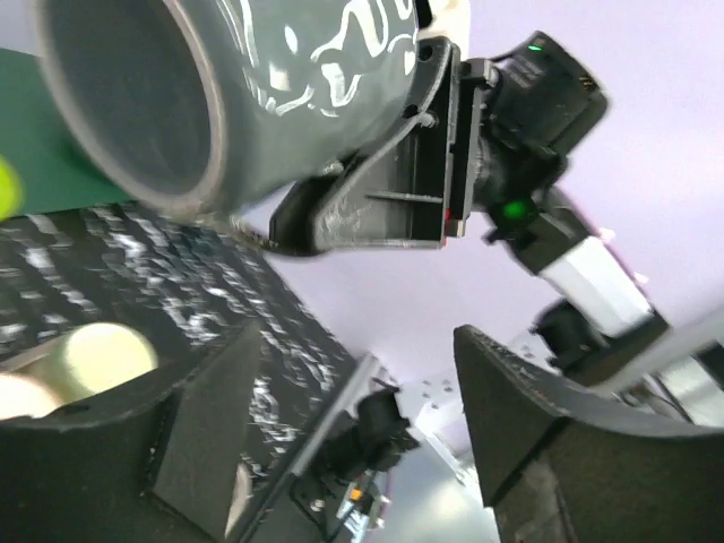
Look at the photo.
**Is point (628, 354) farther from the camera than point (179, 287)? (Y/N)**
N

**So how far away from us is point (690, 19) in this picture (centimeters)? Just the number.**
62.8

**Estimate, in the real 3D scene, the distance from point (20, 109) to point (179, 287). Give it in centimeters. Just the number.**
32.4

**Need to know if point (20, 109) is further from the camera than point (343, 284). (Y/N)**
N

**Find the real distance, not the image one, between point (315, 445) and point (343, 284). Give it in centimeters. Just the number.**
34.4

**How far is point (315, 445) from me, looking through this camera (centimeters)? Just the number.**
61.5

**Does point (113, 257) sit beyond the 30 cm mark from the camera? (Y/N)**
Y

